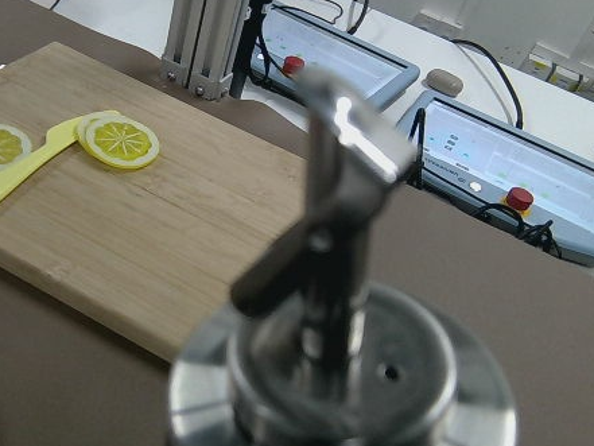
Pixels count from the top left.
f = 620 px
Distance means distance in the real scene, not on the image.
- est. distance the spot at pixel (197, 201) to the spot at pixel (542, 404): 11 in
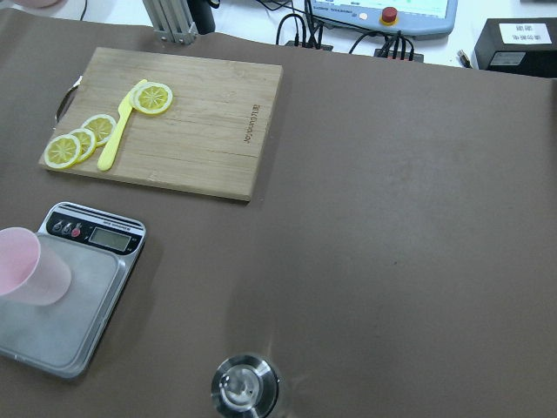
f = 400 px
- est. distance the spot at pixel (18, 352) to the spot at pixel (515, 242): 24 in
